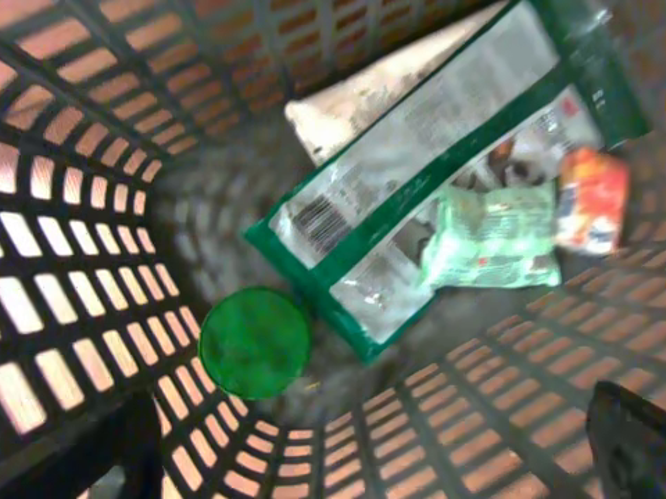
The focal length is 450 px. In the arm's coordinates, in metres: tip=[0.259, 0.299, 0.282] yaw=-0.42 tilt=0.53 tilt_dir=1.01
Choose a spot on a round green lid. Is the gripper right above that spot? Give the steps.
Round green lid: at (254, 341)
Where the gripper would land: (348, 317)
Error right in the image ≈ -0.057 m
Error up in the image ≈ -0.010 m
Image right, in the arm's axes = (cos(yaw), sin(yaw)) = (cos(-0.42), sin(-0.42)) = (0.913, -0.408)
Image up, in the arm's axes = (-sin(yaw), cos(yaw)) = (0.408, 0.913)
Move = error right × image right + error up × image up = -0.057 × (0.913, -0.408) + (-0.010) × (0.408, 0.913) = (-0.056, 0.014) m
Target = tip + move = (0.259, 0.299) + (-0.056, 0.014) = (0.203, 0.313) m
Distance to move = √((-0.056)² + 0.014²) = 0.058 m
Lined up (within 0.02 m)? 0.058 ≥ 0.02, so no
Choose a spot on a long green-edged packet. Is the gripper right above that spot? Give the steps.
Long green-edged packet: at (446, 167)
Where the gripper would land: (348, 317)
Error right in the image ≈ 0.072 m
Error up in the image ≈ 0.114 m
Image right, in the arm's axes = (cos(yaw), sin(yaw)) = (cos(-0.42), sin(-0.42)) = (0.913, -0.408)
Image up, in the arm's axes = (-sin(yaw), cos(yaw)) = (0.408, 0.913)
Move = error right × image right + error up × image up = 0.072 × (0.913, -0.408) + 0.114 × (0.408, 0.913) = (0.112, 0.075) m
Target = tip + move = (0.259, 0.299) + (0.112, 0.075) = (0.371, 0.374) m
Distance to move = √(0.112² + 0.075²) = 0.135 m
Lined up (within 0.02 m)? 0.135 ≥ 0.02, so no
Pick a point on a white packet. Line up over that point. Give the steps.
White packet: at (376, 89)
Where the gripper would land: (348, 317)
Error right in the image ≈ 0.017 m
Error up in the image ≈ 0.168 m
Image right, in the arm's axes = (cos(yaw), sin(yaw)) = (cos(-0.42), sin(-0.42)) = (0.913, -0.408)
Image up, in the arm's axes = (-sin(yaw), cos(yaw)) = (0.408, 0.913)
Move = error right × image right + error up × image up = 0.017 × (0.913, -0.408) + 0.168 × (0.408, 0.913) = (0.084, 0.146) m
Target = tip + move = (0.259, 0.299) + (0.084, 0.146) = (0.343, 0.445) m
Distance to move = √(0.084² + 0.146²) = 0.168 m
Lined up already (within 0.02 m)? 0.168 ≥ 0.02, so no
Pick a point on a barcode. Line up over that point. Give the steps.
Barcode: at (319, 219)
Where the gripper would land: (348, 317)
Error right in the image ≈ -0.022 m
Error up in the image ≈ 0.072 m
Image right, in the arm's axes = (cos(yaw), sin(yaw)) = (cos(-0.42), sin(-0.42)) = (0.913, -0.408)
Image up, in the arm's axes = (-sin(yaw), cos(yaw)) = (0.408, 0.913)
Move = error right × image right + error up × image up = -0.022 × (0.913, -0.408) + 0.072 × (0.408, 0.913) = (0.009, 0.075) m
Target = tip + move = (0.259, 0.299) + (0.009, 0.075) = (0.268, 0.374) m
Distance to move = √(0.009² + 0.075²) = 0.076 m
Lined up already (within 0.02 m)? 0.076 ≥ 0.02, so no
